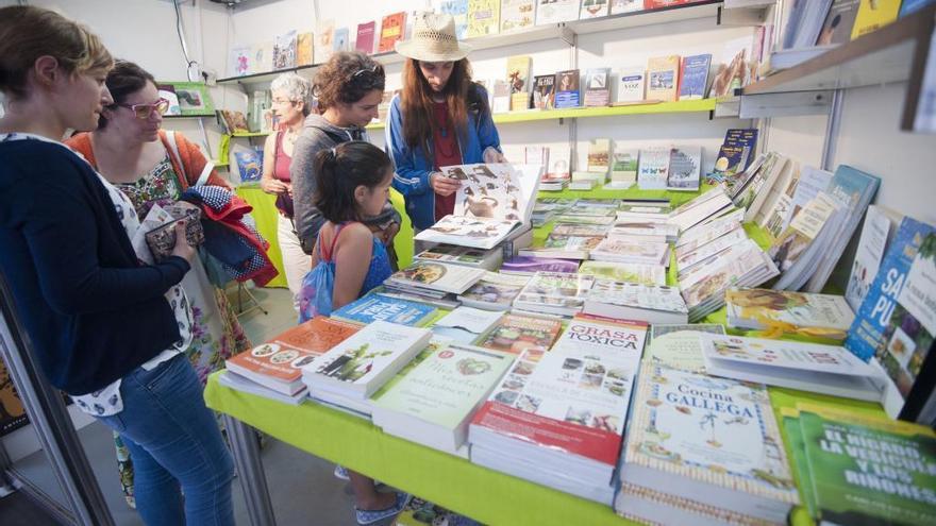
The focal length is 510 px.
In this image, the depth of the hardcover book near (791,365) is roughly 73.2 centimeters.
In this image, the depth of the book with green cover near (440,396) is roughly 75.0 centimeters.
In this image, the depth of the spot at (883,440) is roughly 61.2 centimeters.
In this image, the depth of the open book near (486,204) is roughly 154.6 centimeters.
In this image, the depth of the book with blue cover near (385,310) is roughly 108.2 centimeters.
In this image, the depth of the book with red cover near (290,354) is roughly 89.1 centimeters.
